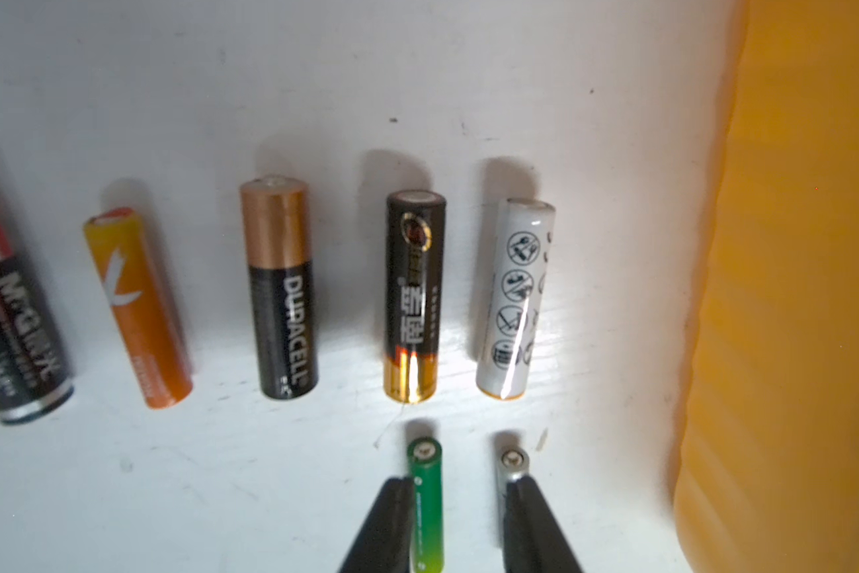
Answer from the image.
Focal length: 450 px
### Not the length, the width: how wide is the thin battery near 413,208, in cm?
About 1.3 centimeters, judging by the image.

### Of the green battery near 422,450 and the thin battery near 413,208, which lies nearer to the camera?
The nearer one is the thin battery.

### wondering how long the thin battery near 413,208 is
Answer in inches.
It's 2.0 inches long.

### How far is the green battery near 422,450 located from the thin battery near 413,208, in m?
Approximately 0.069 meters.

